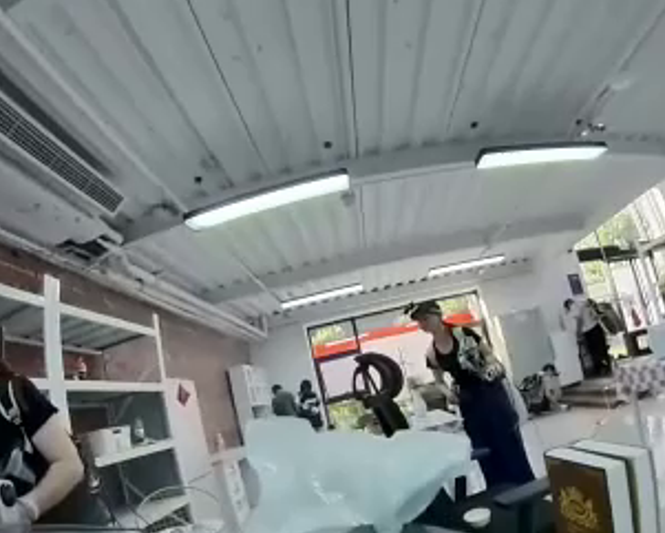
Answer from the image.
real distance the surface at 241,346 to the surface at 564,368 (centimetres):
499
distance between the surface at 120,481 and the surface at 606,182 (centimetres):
582
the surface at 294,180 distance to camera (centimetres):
237
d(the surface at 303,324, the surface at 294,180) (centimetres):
304
